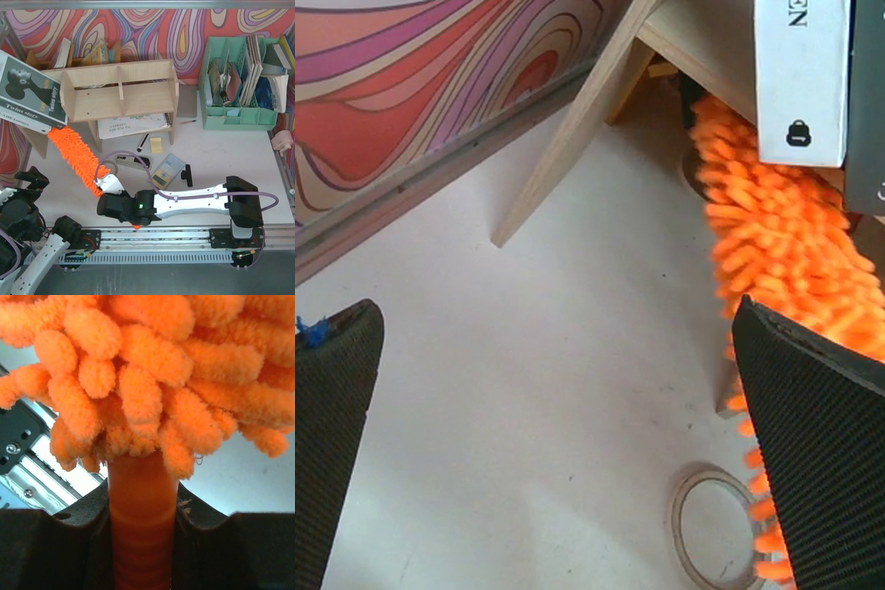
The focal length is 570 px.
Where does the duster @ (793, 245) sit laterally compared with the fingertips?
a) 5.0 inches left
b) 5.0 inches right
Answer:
b)
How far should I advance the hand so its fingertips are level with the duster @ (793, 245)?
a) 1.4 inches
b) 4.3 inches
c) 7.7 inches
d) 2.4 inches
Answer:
b)
